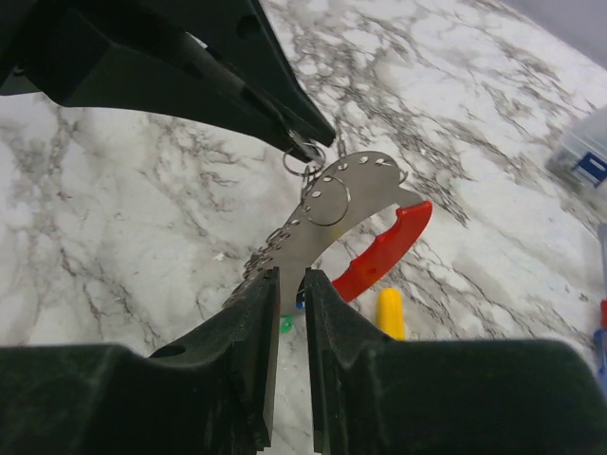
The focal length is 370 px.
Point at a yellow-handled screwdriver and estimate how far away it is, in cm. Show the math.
Position in the image: (389, 314)
Endpoints: (377, 314), (403, 314)
Span in the image = 403 - 377 = 26 px
Actual span ≈ 1.9 cm
Depth = focal length * actual span / span in the image = 370 * 1.9 / 26 = 27.0 cm
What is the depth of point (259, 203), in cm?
32.8
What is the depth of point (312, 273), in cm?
13.6
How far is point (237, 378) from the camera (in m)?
0.065
